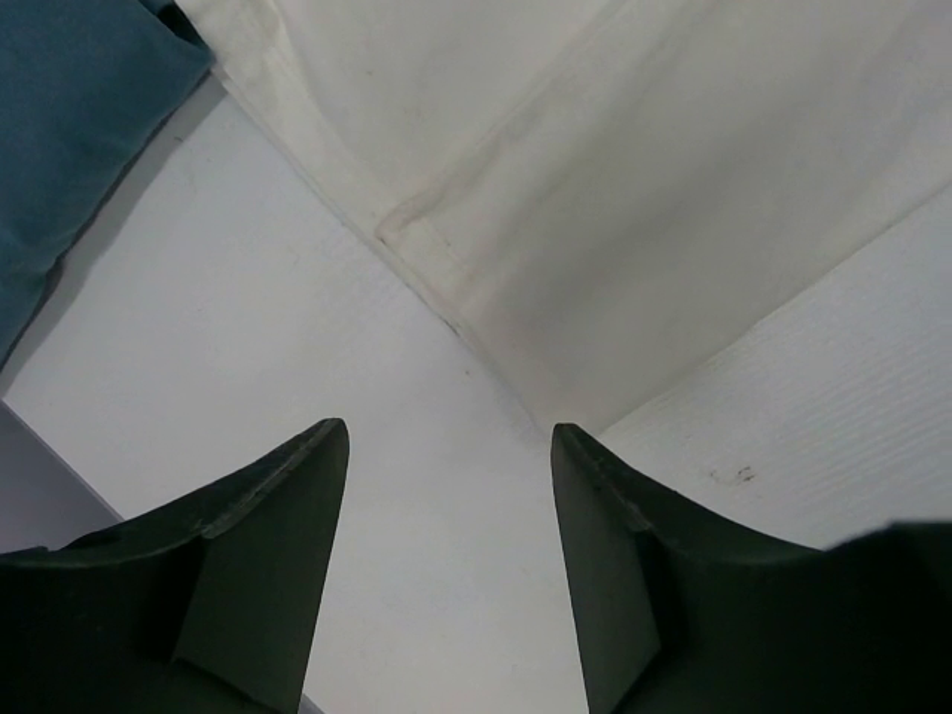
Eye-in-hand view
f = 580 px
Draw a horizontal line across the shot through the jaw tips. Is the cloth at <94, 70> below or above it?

Above

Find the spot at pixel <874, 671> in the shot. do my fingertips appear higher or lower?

Higher

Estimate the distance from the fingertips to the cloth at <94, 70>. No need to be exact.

Approximately 17cm

